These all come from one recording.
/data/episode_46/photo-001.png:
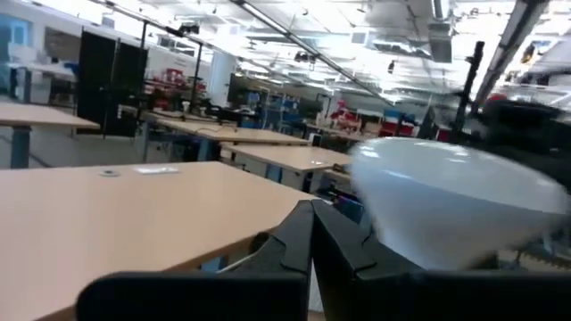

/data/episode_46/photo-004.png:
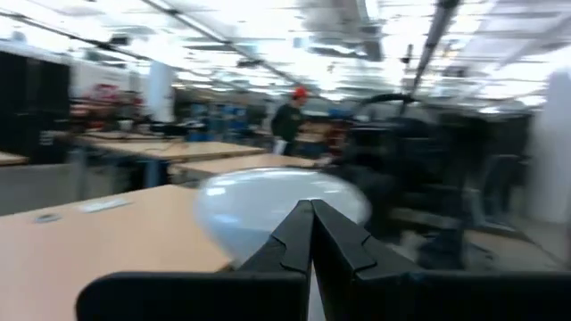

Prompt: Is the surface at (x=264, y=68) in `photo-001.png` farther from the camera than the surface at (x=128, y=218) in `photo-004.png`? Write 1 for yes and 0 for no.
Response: 1

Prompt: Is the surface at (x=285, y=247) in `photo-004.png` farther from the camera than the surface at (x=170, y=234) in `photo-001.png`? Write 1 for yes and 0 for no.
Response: 0

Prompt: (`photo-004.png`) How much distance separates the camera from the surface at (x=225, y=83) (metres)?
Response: 5.1

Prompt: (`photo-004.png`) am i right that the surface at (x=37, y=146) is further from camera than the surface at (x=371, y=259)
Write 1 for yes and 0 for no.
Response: 1

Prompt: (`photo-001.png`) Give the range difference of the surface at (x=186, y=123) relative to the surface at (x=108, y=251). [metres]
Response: 2.4

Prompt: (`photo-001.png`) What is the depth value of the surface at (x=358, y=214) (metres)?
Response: 2.3

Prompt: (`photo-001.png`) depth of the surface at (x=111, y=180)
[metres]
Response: 1.0

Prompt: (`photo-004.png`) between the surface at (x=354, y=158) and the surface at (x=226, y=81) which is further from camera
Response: surface at (x=226, y=81)

